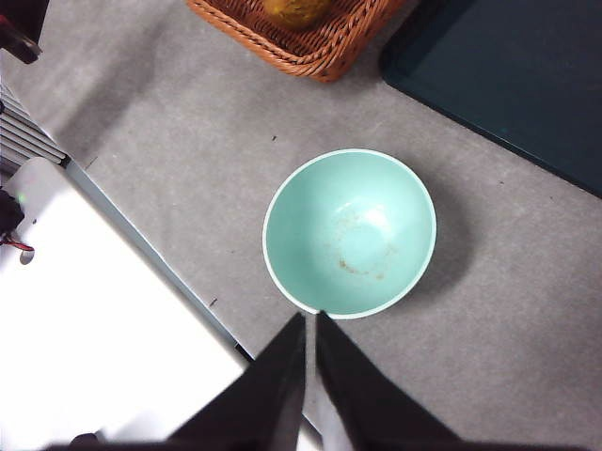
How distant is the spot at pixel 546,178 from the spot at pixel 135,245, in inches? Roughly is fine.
approximately 14 in
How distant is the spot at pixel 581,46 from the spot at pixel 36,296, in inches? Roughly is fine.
approximately 21 in
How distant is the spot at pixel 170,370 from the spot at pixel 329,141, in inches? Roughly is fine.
approximately 9 in
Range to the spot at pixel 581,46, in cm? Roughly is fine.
approximately 33 cm
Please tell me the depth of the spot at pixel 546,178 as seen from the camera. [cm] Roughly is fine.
approximately 31 cm
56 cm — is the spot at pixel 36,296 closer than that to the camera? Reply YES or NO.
YES
